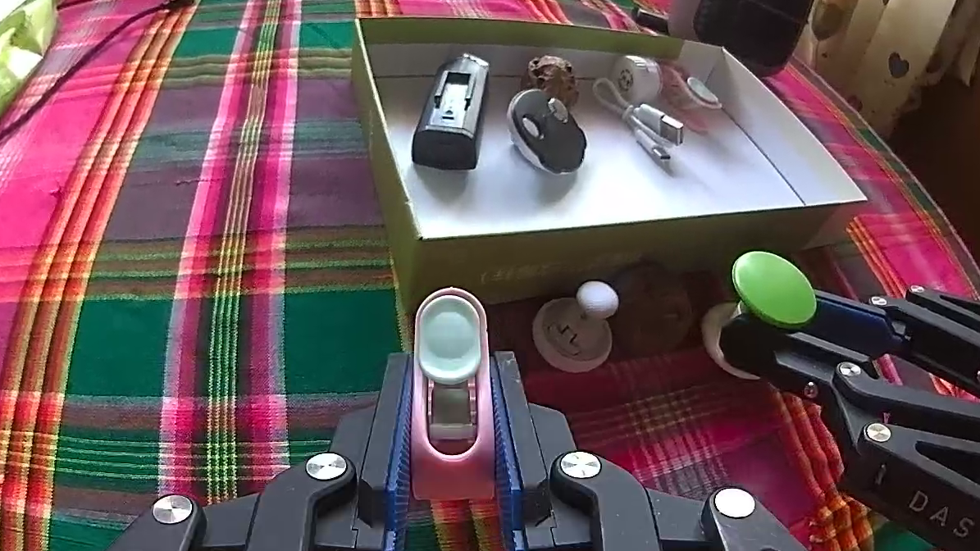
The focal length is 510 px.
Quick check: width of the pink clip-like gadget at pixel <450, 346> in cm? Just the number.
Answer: 1.7
